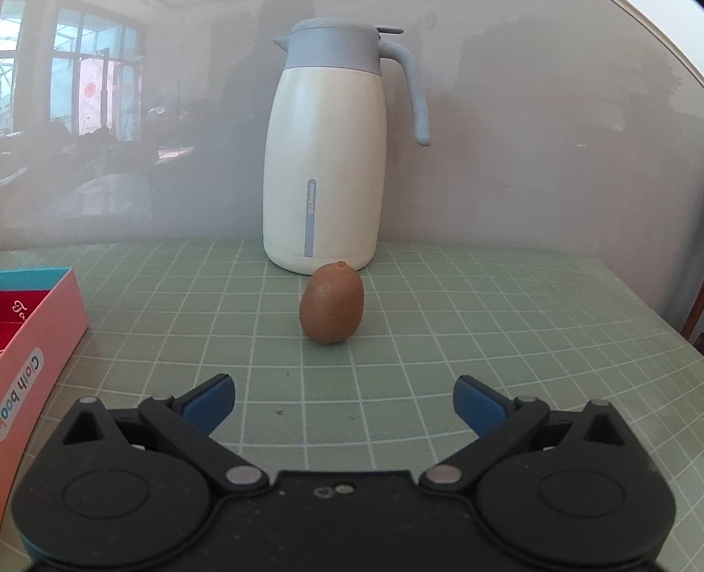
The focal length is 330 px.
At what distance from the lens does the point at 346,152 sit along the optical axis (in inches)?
11.61

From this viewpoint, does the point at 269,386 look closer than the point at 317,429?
No

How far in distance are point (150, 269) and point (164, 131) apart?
0.623 ft

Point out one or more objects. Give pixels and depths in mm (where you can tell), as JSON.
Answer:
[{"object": "red box", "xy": [39, 334]}, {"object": "white jug", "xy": [328, 171], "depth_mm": 297}, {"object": "kiwi", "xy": [331, 309], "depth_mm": 230}, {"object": "green table", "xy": [489, 316], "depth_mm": 310}]

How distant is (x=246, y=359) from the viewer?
231 millimetres

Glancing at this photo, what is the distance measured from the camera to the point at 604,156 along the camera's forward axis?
1.447ft

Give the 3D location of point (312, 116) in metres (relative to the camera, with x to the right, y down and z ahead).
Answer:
(-0.036, -0.155, 0.281)

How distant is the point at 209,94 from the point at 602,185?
641 millimetres

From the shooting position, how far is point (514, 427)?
70 mm

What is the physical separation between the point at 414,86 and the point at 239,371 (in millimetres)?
297

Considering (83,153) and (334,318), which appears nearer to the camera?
(334,318)

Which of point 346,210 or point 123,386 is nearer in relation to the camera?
point 123,386

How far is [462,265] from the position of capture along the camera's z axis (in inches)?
15.80

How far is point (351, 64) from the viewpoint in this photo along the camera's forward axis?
0.264 meters

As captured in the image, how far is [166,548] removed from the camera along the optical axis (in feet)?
0.107

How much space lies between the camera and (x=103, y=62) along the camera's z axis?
0.292 meters

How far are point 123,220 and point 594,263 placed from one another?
77.4 cm

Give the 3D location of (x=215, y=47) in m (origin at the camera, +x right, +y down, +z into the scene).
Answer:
(-0.168, -0.300, 0.322)
